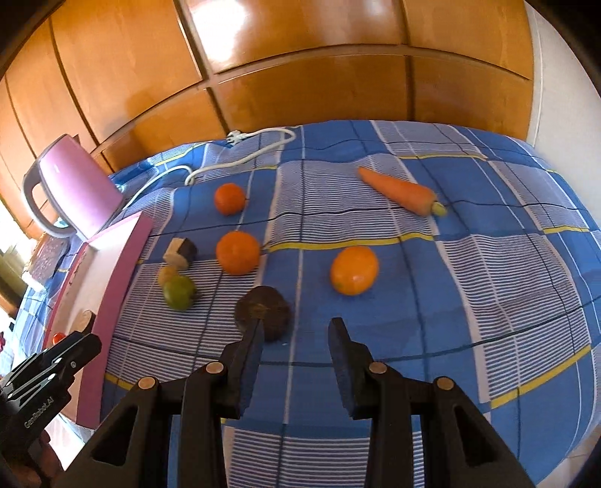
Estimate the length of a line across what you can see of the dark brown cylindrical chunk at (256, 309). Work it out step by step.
Physical size: about 4.2 cm
Edges: (236, 303), (289, 321)
Apparent size = sqrt((289 - 236)^2 + (321 - 303)^2) = 56 px
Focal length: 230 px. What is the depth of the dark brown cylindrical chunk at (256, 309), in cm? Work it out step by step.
Distance from the camera = focal length * physical size / apparent size = 230 * 4.2 / 56 = 17.2 cm
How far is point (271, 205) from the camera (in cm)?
26.9
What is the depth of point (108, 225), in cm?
36.1
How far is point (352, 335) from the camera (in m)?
0.153
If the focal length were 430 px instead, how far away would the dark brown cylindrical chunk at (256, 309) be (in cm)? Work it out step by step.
Distance from the camera = focal length * physical size / apparent size = 430 * 4.2 / 56 = 32.2 cm
